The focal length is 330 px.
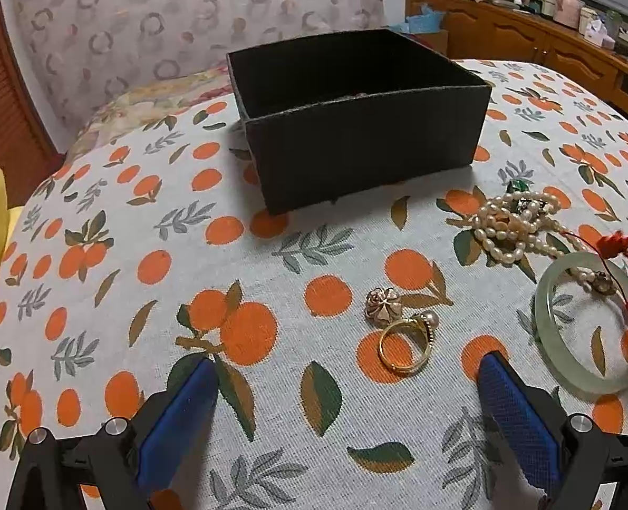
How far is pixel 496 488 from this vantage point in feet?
0.254

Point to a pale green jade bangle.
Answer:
[592, 329]

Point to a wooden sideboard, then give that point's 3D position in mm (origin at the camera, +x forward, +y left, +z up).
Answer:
[587,60], at (770, -1063, 813)

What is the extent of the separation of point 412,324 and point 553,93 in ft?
1.150

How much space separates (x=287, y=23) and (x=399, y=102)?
6.640ft

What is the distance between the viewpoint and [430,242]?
14.7cm

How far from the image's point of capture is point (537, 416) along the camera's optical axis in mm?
63

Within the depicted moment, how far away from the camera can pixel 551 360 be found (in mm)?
102

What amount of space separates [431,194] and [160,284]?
0.149 metres

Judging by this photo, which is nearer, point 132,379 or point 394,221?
point 132,379

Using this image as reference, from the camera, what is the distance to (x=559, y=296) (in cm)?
11.9

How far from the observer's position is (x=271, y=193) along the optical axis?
0.154 m

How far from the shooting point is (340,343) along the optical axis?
12.1cm

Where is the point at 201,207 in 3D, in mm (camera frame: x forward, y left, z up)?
(178, 65, 27)

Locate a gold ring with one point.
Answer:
(405, 347)

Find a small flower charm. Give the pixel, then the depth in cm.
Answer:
(384, 305), 12.4 cm

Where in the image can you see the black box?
(355, 118)

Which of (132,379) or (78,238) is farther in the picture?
(78,238)

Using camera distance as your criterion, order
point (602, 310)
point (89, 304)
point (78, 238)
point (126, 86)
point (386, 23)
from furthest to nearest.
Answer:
point (386, 23) > point (126, 86) > point (78, 238) > point (89, 304) > point (602, 310)

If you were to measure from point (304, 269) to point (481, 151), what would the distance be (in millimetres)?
146

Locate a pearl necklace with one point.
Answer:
(513,224)

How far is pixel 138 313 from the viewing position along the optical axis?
0.455ft

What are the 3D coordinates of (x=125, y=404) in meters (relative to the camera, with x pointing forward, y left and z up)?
(0.111, 0.083, -0.062)
